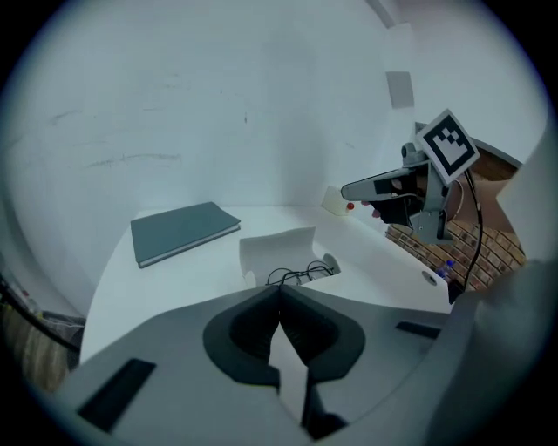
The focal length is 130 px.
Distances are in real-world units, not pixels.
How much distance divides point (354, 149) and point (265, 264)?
68.1 cm

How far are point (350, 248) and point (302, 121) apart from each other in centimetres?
43.8

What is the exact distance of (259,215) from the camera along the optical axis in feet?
1.311

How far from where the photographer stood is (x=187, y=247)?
21.5 cm

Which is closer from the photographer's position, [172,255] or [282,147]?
[172,255]

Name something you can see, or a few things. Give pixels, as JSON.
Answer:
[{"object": "glasses", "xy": [296, 275]}]

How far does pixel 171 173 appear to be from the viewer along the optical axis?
0.281m

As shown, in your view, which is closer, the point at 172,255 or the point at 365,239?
the point at 172,255

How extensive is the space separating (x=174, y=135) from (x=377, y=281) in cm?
60.0

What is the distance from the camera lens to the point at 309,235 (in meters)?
0.352

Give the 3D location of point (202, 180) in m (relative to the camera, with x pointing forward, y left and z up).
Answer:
(0.333, 0.217, 0.119)

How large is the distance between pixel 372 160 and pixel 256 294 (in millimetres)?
948

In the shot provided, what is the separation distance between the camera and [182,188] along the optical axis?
0.314 metres

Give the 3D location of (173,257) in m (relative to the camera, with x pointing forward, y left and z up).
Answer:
(0.193, 0.189, -0.062)

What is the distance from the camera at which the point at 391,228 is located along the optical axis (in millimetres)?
863

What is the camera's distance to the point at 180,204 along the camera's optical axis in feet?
1.081

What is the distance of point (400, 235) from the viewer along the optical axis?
797mm

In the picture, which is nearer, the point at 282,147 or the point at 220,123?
the point at 220,123
